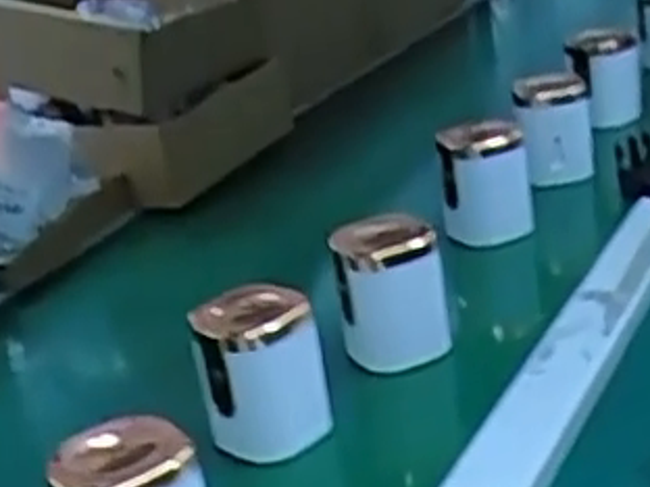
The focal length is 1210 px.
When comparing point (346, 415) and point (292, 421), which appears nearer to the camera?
point (292, 421)

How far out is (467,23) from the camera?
1.688 metres

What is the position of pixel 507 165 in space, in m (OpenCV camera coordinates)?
(0.124, -0.053, 0.820)

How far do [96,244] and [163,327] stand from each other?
0.081 meters

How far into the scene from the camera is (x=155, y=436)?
507mm

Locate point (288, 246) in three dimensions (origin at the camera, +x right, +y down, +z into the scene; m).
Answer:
(-0.031, 0.003, 1.054)

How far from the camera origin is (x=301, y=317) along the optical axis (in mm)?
595

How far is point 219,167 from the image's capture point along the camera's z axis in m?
1.066

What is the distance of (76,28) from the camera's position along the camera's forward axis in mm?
978

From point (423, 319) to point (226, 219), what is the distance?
0.348m

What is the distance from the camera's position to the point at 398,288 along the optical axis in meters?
0.656

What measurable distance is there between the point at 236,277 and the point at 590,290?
361mm

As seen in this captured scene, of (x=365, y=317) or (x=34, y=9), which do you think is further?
(x=34, y=9)

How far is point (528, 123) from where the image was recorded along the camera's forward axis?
875 mm

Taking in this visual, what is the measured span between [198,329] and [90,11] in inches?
17.66

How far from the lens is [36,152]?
934mm

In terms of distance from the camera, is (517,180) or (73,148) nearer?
(517,180)

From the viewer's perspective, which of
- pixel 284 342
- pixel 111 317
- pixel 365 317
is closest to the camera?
pixel 284 342

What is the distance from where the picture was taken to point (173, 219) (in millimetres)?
950

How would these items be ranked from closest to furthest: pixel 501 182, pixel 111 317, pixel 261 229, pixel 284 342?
1. pixel 284 342
2. pixel 501 182
3. pixel 111 317
4. pixel 261 229

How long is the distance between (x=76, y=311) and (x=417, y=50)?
2.375 feet

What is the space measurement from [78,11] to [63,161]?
118mm

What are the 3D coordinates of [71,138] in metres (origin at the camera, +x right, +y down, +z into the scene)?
(-0.191, -0.079, 0.932)
